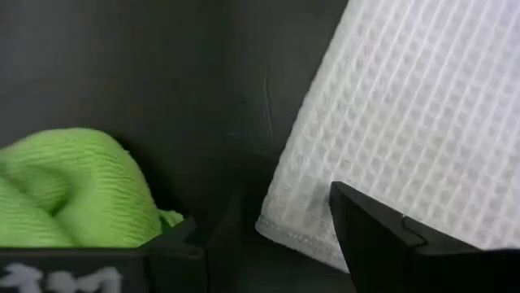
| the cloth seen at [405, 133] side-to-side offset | 0.054 metres to the right |
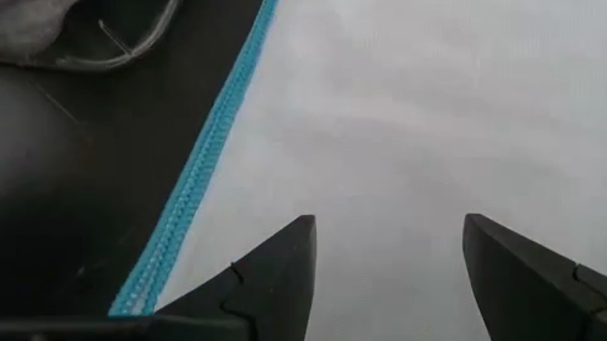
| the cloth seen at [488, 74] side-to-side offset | 0.041 metres to the right |
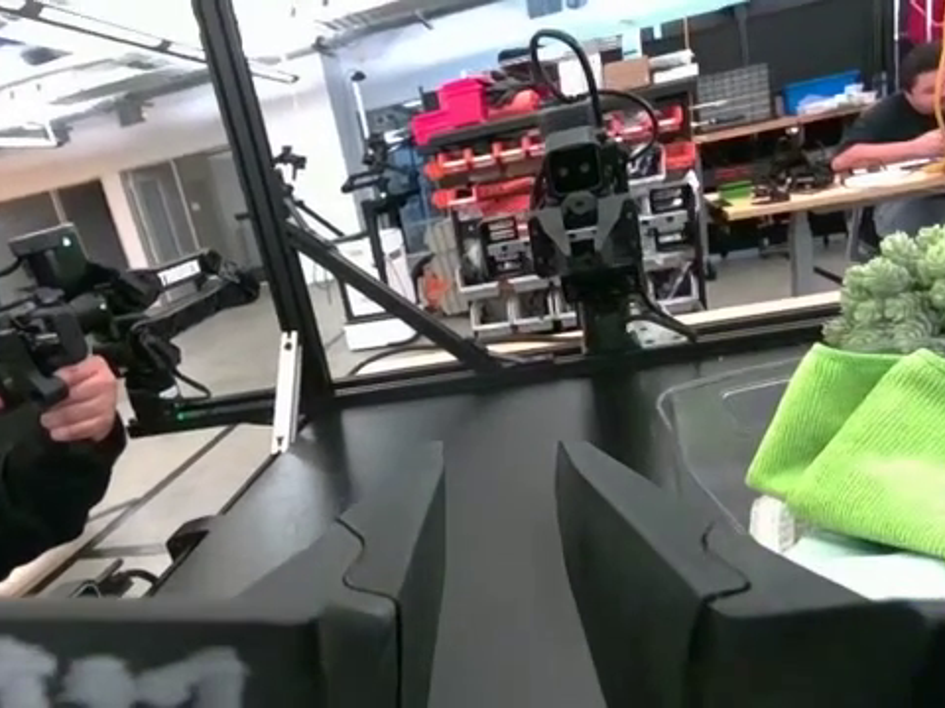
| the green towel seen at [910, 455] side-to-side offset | 0.187 metres to the right |
